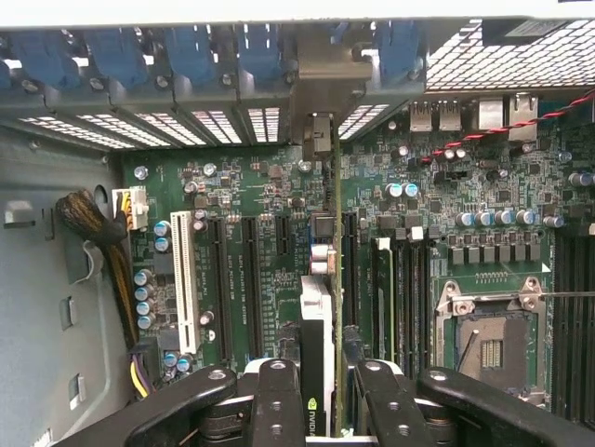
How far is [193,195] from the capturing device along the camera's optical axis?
226 millimetres

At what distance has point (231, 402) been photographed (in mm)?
95

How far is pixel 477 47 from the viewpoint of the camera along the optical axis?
0.137m

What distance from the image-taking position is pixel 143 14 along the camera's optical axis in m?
0.075

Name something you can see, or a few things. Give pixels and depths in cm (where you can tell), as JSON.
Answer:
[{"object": "motherboard", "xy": [232, 186], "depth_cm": 22.7}, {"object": "gpu", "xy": [317, 313]}]

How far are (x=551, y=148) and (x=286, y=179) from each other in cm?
17.4

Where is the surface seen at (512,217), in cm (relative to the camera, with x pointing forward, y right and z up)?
(23.7, 14.1, 0.7)

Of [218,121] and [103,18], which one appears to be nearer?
[103,18]

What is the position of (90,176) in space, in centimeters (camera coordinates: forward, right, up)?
(19.7, -11.2, 2.8)

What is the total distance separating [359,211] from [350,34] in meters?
0.133

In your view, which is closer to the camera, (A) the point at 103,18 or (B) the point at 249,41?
(A) the point at 103,18

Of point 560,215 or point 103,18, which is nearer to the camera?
point 103,18

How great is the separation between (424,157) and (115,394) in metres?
0.227

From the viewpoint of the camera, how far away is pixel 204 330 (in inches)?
9.15

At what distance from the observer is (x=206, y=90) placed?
0.117 meters

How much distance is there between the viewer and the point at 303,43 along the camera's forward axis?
11.0cm

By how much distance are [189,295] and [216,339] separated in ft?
0.117

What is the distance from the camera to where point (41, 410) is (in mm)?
149
